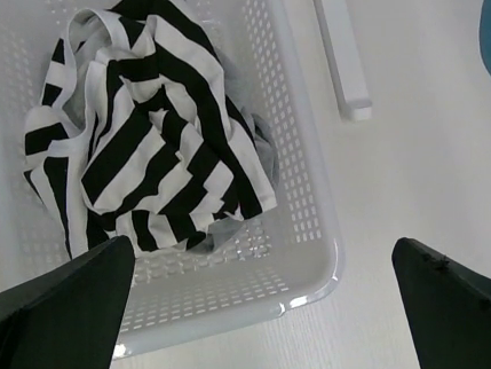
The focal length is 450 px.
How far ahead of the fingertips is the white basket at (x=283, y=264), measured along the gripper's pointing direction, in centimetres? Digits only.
14
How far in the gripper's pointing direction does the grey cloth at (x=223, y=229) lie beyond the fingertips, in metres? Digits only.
0.16
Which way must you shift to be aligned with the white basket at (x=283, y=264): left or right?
right
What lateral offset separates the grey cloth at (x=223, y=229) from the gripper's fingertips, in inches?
2 left
